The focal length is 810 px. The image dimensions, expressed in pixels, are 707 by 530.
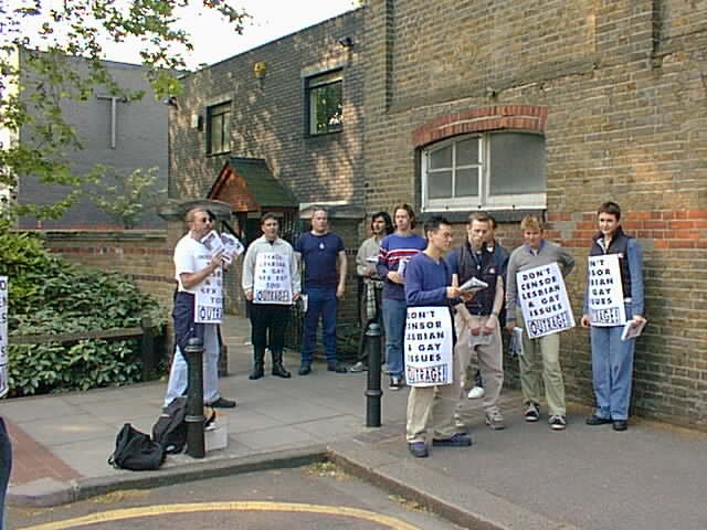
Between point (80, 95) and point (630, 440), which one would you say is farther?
point (80, 95)

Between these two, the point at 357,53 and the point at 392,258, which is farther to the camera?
the point at 357,53

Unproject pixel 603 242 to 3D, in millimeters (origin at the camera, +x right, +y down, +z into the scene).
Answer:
(2275, -206, 7383)

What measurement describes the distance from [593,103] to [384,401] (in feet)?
12.1

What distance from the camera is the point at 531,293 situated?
7504 mm

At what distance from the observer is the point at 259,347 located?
32.0 ft

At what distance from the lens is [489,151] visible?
31.3ft

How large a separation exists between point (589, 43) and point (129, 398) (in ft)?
19.9

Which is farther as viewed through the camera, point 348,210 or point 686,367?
point 348,210

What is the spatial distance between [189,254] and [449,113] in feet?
12.9

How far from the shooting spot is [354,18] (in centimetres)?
1443

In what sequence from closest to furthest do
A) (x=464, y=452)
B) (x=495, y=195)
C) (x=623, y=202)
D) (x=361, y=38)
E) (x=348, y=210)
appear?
(x=464, y=452)
(x=623, y=202)
(x=495, y=195)
(x=348, y=210)
(x=361, y=38)

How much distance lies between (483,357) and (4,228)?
7956 mm

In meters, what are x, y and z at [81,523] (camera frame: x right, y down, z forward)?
(-1.74, 1.66, 5.20)

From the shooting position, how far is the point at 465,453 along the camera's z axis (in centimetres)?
654

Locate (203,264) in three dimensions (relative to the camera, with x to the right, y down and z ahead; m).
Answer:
(-1.40, -0.01, 7.60)

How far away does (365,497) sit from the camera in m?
5.81

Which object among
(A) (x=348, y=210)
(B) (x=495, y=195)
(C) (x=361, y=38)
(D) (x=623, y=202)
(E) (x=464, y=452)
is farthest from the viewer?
(C) (x=361, y=38)

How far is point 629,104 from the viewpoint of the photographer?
772 cm

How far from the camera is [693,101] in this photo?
7.17m

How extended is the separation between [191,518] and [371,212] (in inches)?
253

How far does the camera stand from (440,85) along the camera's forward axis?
10148 mm

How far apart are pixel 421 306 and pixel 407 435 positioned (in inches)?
43.7
